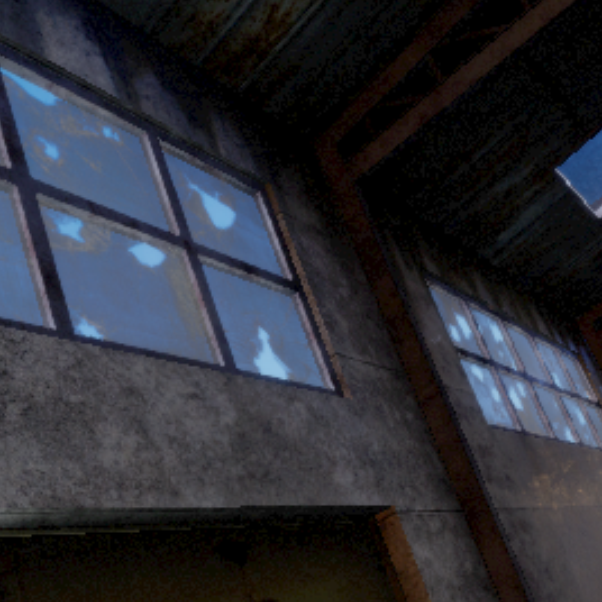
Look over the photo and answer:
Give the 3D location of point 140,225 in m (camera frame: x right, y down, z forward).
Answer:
(-0.94, -0.40, 5.04)

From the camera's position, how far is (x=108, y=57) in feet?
19.2

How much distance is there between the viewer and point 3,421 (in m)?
3.36

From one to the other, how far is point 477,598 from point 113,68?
15.1 ft

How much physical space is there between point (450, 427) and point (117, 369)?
3.11 meters

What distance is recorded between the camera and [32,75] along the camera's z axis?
17.1 ft

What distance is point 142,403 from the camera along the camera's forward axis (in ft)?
13.1

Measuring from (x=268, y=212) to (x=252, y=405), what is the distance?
2.27 meters

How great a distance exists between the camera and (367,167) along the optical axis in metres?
7.38

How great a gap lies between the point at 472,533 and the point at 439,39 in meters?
4.50

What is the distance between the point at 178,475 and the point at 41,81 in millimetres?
2724

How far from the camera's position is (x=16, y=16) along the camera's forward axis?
530 centimetres

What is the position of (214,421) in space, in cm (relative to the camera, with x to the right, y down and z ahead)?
(-48, 71, 429)

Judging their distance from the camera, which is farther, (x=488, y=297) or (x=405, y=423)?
(x=488, y=297)

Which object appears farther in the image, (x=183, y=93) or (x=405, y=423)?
(x=183, y=93)

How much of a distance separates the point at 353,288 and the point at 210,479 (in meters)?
3.10

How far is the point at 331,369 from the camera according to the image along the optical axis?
18.8ft

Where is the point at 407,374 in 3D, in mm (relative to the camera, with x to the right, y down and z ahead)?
(970, 670, 6518)

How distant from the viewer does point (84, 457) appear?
11.5 ft

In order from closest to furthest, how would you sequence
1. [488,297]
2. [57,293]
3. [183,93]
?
[57,293] < [183,93] < [488,297]

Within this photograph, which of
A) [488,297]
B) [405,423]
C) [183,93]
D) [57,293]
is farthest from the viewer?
[488,297]

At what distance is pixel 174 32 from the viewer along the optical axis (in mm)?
6588
